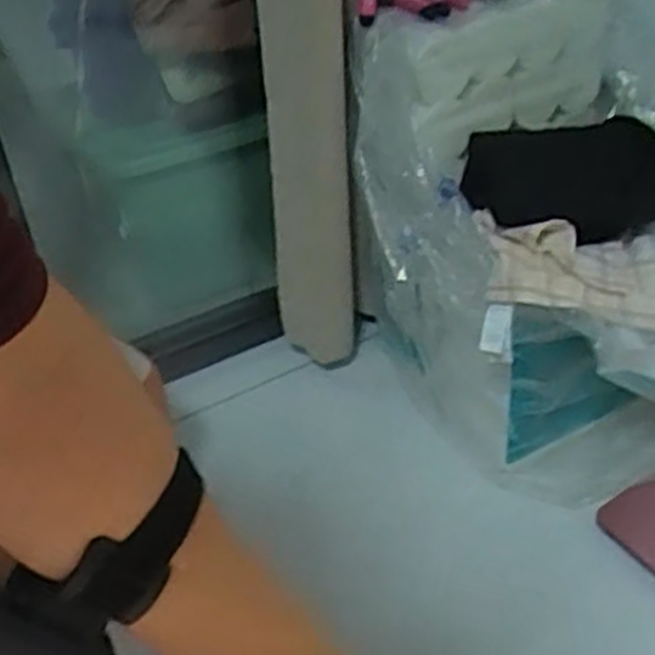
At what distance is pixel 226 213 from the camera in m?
1.47

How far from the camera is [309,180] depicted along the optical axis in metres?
1.32

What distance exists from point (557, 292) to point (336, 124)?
390 millimetres

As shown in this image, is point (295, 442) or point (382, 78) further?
point (295, 442)

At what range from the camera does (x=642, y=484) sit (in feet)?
3.93

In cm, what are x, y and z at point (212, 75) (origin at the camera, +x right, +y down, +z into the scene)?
(-17.7, -38.5, 133.5)

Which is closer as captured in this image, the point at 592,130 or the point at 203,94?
the point at 592,130

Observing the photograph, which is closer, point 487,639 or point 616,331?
point 616,331

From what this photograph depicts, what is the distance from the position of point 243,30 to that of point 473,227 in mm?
434

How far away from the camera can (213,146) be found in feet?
4.65

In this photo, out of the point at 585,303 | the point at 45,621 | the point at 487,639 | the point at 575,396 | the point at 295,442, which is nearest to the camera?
the point at 45,621

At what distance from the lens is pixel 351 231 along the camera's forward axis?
128.1 cm

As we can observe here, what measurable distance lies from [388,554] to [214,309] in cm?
51.4

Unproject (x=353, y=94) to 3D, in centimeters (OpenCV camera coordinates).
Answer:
(3.3, -30.5, 114.0)

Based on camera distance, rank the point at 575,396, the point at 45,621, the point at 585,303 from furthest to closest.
the point at 575,396, the point at 585,303, the point at 45,621

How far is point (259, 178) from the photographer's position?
4.550 ft

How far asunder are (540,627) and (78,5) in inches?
47.56

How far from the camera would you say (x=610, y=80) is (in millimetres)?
1182

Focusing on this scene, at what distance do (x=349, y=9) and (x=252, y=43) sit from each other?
0.484 ft

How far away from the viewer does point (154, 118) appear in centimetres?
147.6

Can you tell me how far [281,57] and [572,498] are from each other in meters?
0.72

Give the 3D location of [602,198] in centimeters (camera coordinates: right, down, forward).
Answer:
(36.9, -17.3, 118.2)

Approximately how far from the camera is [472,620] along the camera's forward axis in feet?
4.33
